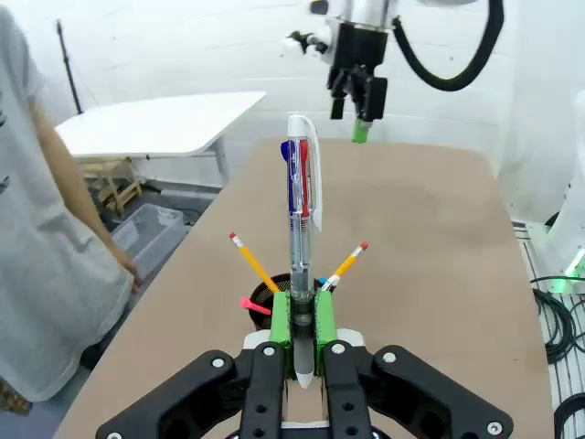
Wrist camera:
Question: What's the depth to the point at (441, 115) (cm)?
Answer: 155.9

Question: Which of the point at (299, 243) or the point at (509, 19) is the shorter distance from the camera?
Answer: point at (299, 243)

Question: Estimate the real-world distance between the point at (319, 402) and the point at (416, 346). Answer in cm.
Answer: 13.7

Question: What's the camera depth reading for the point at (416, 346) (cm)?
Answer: 36.9

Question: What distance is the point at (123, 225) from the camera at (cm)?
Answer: 194.5

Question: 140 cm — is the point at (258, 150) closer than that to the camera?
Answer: yes

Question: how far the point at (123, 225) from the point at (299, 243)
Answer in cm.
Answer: 211.1

